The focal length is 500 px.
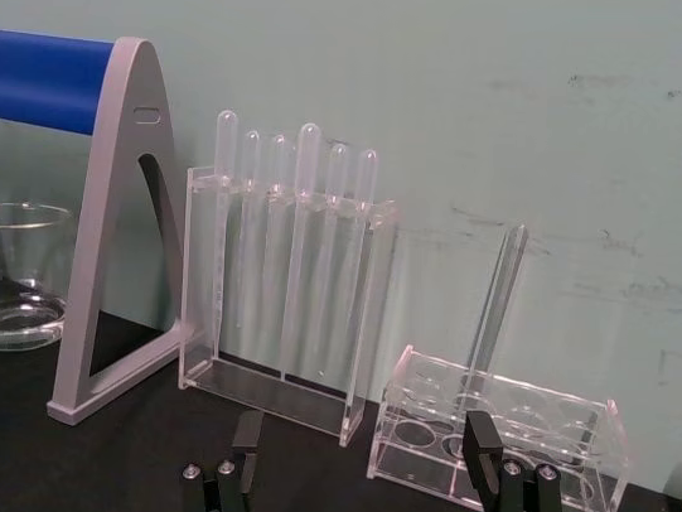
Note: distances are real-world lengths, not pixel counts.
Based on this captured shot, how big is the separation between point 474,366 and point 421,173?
6.40 inches

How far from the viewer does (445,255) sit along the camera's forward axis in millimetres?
394

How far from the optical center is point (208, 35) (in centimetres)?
42.8

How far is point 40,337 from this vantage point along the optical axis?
455 mm

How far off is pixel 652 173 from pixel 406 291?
0.194m

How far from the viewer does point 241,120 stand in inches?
17.16

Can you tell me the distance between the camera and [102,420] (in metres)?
0.370

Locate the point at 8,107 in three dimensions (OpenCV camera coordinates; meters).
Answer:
(-0.259, -0.115, 0.387)

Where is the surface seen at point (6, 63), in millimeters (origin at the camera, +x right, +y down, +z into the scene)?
(-261, -150, 389)

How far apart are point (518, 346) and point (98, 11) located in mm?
477

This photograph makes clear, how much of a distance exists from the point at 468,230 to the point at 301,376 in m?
0.208

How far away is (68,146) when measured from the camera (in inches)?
20.43

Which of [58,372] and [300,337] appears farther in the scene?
[300,337]

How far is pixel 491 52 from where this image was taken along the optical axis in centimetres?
34.9

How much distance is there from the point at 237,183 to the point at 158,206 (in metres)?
0.086

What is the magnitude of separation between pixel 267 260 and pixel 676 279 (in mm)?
318

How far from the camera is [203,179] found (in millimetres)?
378

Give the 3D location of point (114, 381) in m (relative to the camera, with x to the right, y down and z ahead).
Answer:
(-0.184, 0.102, 0.398)

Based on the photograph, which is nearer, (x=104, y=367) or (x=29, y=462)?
(x=29, y=462)

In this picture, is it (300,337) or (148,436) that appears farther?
(300,337)

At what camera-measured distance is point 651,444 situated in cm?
36.6
